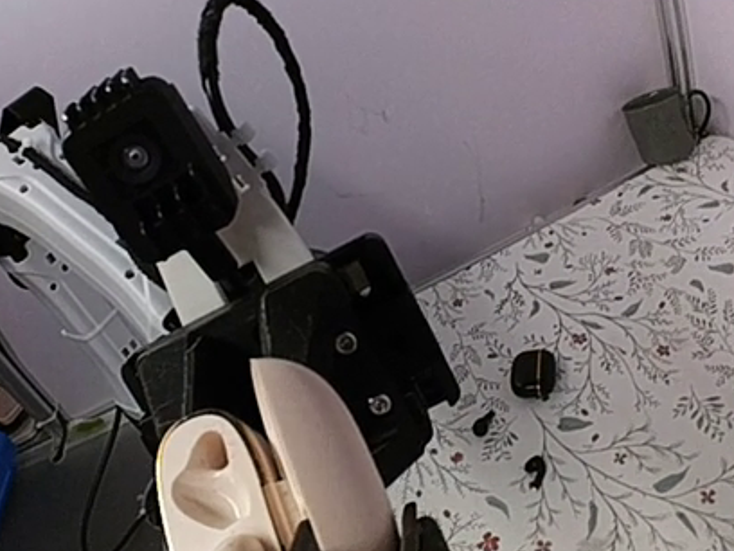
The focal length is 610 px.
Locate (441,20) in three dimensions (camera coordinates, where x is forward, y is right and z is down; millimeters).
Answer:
(675, 89, -298)

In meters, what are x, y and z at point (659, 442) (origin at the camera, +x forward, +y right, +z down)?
(0.481, 0.253, 0.148)

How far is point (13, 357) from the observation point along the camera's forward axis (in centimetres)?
72.5

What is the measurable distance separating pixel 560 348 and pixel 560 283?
100 mm

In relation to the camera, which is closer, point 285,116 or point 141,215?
point 141,215

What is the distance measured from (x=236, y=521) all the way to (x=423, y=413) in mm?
83

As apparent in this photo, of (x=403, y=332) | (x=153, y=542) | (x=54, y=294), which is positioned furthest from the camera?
(x=153, y=542)

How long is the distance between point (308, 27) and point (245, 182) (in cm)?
51.4

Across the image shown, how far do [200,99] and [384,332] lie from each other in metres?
0.532

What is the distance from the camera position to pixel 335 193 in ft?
2.456

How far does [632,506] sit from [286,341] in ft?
1.354

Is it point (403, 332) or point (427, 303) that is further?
point (427, 303)

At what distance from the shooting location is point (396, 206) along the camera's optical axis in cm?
78.1

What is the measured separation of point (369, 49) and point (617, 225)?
0.370 meters

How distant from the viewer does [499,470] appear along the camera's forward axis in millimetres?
525

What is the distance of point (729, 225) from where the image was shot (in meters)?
0.637

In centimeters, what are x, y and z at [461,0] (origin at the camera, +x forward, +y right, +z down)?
(66.9, 11.3, -32.2)

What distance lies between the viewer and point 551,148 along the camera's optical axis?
80.5 centimetres

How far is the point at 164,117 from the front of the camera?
0.157 metres

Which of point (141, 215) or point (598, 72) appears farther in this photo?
point (598, 72)

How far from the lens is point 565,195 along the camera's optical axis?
0.850m

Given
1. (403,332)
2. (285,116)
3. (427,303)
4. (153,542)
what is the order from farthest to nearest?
(427,303)
(285,116)
(153,542)
(403,332)

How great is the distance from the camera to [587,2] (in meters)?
0.710
